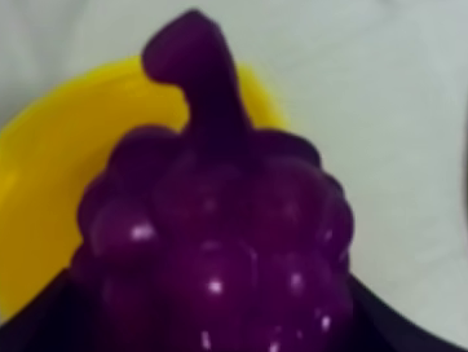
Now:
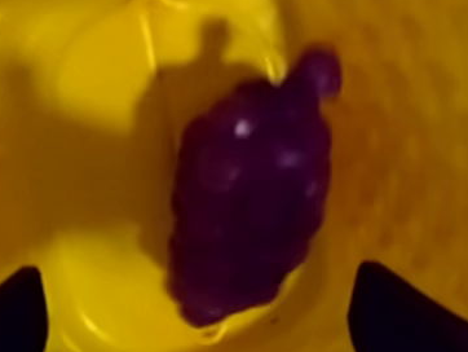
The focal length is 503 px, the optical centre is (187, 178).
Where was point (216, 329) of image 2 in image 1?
hidden
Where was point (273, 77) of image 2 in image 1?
hidden
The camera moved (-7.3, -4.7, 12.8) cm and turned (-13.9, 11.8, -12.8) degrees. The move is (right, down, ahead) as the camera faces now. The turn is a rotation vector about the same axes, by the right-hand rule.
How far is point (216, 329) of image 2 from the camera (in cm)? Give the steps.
Match in image 1: hidden, so can't triangulate
Depth ≈ 25.2 cm
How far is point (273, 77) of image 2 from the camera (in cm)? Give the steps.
Match in image 1: hidden, so can't triangulate
Depth ≈ 21.4 cm
